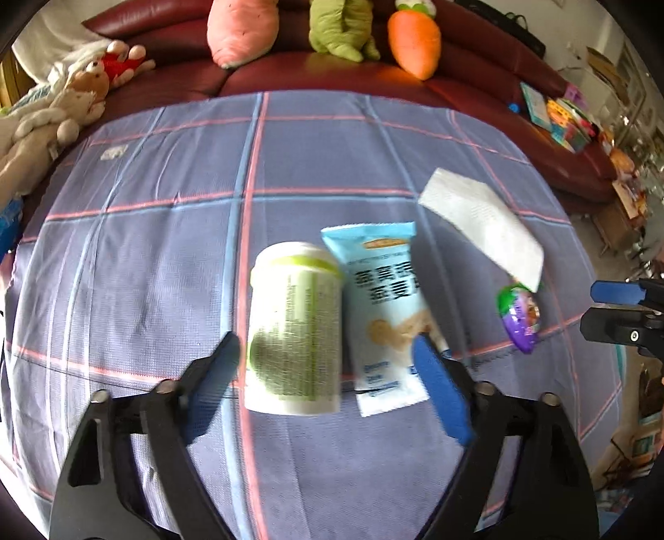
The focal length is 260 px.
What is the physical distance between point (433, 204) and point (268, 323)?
15.4 centimetres

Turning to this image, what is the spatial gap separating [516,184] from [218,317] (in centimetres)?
45.0

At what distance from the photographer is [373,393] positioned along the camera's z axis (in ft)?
0.49

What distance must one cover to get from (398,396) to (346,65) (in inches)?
34.53

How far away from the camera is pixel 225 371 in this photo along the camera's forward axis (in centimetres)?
9.0

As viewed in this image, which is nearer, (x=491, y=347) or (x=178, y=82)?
(x=491, y=347)

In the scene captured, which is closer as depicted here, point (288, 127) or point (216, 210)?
point (216, 210)

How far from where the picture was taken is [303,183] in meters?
0.23

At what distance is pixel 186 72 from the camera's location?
55.4 cm

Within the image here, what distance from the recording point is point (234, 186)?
0.23 metres

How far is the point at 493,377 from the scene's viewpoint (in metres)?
0.16

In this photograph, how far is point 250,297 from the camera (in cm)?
17.5

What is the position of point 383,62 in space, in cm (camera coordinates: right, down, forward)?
(22.8, -79.7, 71.1)

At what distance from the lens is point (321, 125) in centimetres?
29.3

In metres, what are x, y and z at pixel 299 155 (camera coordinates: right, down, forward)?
(-0.026, -0.126, 0.257)

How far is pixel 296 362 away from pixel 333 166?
20.9cm

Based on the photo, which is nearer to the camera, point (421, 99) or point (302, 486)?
point (302, 486)
